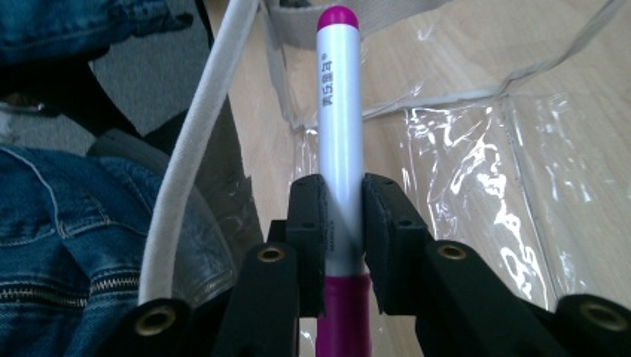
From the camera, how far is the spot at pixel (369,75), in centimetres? ~32.1 cm
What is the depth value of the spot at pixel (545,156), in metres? ~0.287 m
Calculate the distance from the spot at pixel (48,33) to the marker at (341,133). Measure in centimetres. ~36.6 cm
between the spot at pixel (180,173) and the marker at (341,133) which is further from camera the marker at (341,133)
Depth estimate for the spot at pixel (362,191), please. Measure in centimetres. ~11.8 cm
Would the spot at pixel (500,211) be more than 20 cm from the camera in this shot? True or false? true
